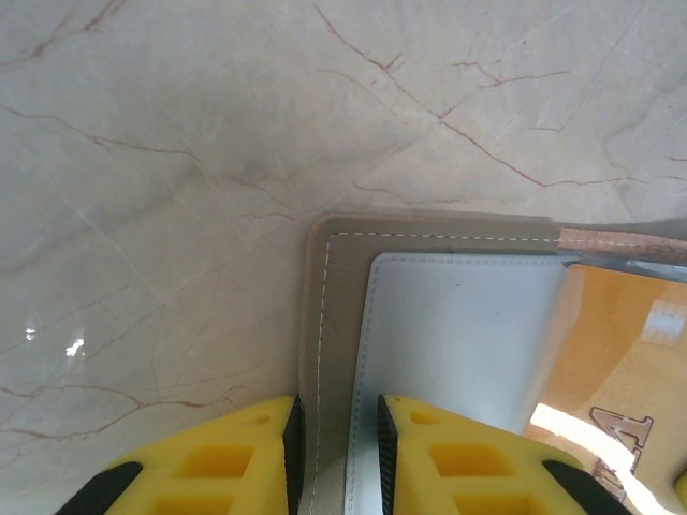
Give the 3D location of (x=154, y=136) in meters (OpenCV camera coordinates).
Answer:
(-0.031, -0.021, 0.071)

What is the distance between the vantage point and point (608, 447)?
0.344 ft

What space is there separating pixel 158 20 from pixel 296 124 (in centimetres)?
2.7

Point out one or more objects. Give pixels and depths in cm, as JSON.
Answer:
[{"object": "card", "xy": [623, 343], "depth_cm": 9.7}]

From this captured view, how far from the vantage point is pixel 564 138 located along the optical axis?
3.63 inches

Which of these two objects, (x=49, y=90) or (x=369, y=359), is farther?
(x=369, y=359)

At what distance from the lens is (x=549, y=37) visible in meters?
0.085

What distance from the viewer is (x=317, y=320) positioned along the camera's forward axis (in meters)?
0.088

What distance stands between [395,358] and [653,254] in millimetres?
68

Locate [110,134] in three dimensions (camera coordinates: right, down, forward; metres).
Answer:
(-0.037, -0.020, 0.069)

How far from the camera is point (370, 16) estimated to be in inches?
2.93

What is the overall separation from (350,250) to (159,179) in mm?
38

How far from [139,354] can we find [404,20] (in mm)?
80

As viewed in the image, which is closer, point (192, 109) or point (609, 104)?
point (192, 109)

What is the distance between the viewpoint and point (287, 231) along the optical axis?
3.20 inches

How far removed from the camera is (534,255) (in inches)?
3.72

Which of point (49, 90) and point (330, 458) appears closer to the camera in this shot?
point (49, 90)

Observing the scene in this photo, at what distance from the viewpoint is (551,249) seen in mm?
96
